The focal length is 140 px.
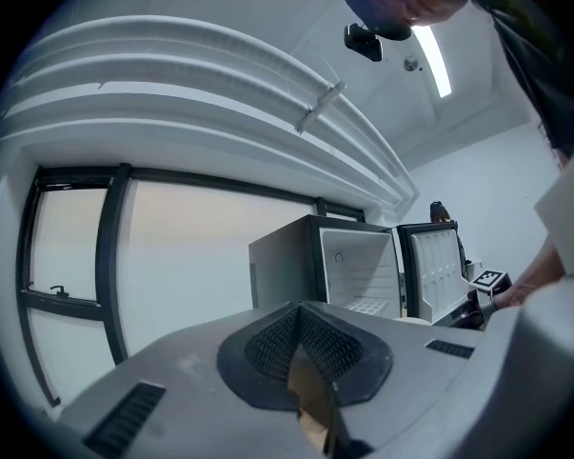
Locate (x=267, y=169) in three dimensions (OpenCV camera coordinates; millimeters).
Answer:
(-138, -425, 985)

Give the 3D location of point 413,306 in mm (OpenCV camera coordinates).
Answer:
(429, 263, 352)

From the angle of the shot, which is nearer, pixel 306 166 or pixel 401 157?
pixel 306 166

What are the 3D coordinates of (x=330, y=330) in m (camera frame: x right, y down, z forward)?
(0.025, 0.060, 0.072)

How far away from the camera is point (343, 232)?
28.5cm

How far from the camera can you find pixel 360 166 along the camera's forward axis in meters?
1.413

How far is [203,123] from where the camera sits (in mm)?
706

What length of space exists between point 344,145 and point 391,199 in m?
1.767

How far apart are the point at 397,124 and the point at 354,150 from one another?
1702 mm

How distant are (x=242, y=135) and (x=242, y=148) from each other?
0.112 metres

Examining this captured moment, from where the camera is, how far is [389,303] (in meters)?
0.412

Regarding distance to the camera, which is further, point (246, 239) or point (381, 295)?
point (246, 239)

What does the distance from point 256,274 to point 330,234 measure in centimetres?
27.3

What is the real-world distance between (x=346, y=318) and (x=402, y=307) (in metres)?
0.543

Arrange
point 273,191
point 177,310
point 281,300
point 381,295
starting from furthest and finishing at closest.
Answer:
point 273,191 → point 177,310 → point 381,295 → point 281,300

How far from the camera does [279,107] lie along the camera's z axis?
2.255 feet

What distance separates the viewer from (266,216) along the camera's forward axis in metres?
1.159

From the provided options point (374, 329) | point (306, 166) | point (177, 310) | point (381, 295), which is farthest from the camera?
point (306, 166)

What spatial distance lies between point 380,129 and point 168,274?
3144mm

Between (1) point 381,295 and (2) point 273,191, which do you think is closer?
(1) point 381,295

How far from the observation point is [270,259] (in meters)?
0.351

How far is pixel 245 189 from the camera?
3.579 feet

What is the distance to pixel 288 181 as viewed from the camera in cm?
115.0
